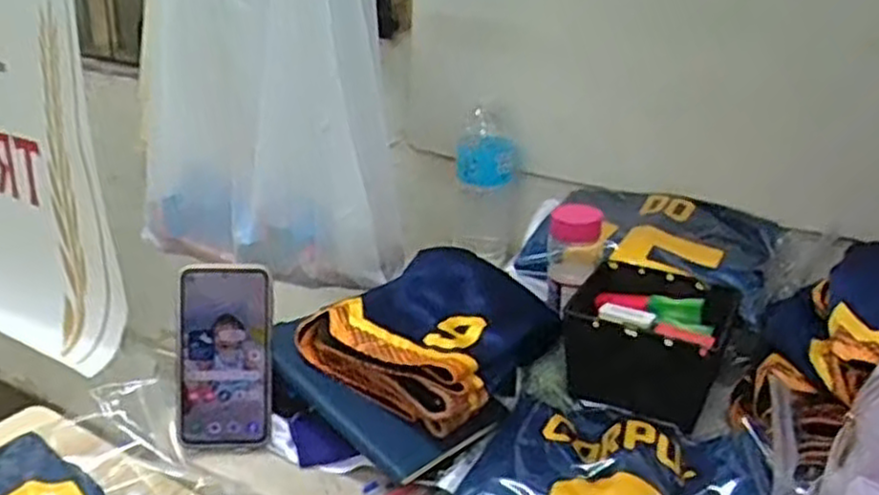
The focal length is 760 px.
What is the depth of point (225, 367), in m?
0.68
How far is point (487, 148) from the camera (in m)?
1.01
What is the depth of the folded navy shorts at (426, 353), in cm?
77.0
